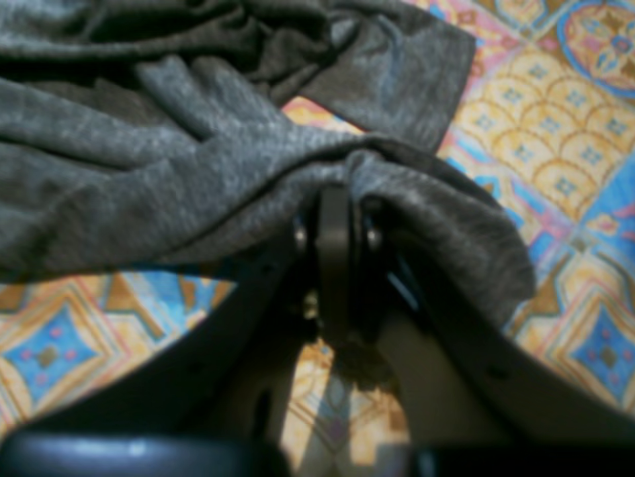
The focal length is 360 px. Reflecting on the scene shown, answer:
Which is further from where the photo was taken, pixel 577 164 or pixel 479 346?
pixel 577 164

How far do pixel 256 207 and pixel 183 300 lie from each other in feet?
0.195

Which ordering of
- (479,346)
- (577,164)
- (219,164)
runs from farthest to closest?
1. (577,164)
2. (219,164)
3. (479,346)

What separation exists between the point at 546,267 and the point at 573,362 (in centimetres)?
4.6

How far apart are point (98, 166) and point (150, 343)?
8.1 centimetres

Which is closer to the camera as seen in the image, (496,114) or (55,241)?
(55,241)

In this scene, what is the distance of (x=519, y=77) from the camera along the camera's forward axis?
0.725 feet

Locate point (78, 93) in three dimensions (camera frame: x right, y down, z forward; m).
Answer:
(-0.114, -0.070, 0.182)

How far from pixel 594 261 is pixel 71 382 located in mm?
253

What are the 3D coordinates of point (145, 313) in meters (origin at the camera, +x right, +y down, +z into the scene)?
(-0.076, 0.033, 0.167)

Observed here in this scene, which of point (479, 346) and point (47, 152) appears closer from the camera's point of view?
point (479, 346)

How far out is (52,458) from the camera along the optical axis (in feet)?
0.137

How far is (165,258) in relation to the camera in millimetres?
156

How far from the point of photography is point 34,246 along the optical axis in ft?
0.490

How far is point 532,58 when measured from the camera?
22.7 cm

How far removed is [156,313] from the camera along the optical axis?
0.167 metres

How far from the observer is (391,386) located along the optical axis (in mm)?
159

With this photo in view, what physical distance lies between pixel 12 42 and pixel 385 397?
236 mm

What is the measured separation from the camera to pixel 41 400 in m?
0.157

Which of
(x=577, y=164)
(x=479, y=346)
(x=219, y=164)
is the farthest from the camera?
(x=577, y=164)

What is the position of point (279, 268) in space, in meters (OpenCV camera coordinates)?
(-0.008, 0.007, 0.084)

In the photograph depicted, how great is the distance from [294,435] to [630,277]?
0.184 meters

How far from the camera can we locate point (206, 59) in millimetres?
178
